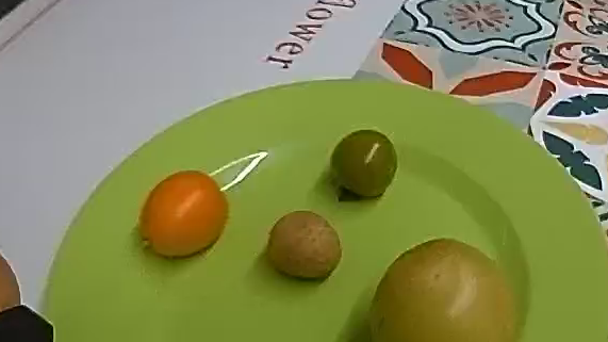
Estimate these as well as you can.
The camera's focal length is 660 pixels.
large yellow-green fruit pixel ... <444, 316>
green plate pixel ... <547, 195>
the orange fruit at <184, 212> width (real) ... 3.6 centimetres.
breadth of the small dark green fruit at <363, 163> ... 2.8 centimetres.
